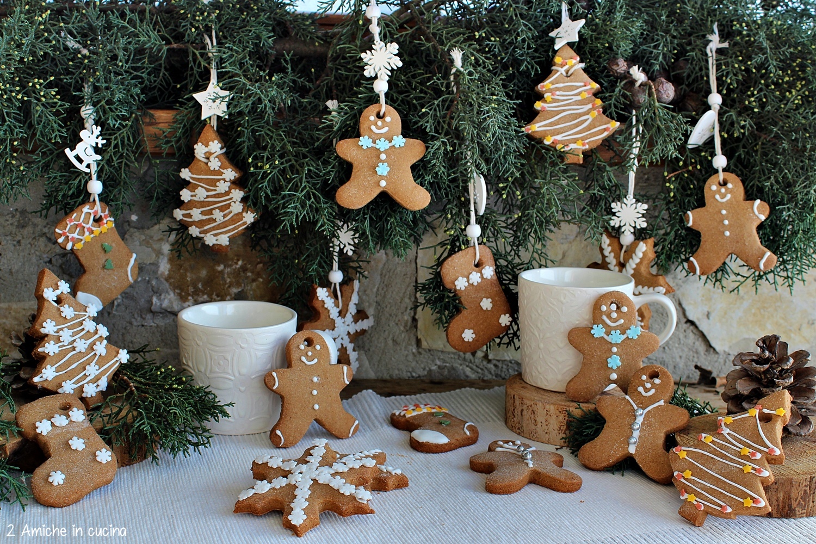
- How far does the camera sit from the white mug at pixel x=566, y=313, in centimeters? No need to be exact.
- 74 centimeters.
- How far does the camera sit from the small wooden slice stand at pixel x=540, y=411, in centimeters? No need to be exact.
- 74 centimeters.
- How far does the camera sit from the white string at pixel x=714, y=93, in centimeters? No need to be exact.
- 78 centimeters.
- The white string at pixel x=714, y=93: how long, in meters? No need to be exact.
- 0.12 meters.
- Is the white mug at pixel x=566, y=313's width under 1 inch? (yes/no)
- No.
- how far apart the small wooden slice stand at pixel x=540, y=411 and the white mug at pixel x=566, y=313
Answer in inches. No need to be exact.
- 3 inches.
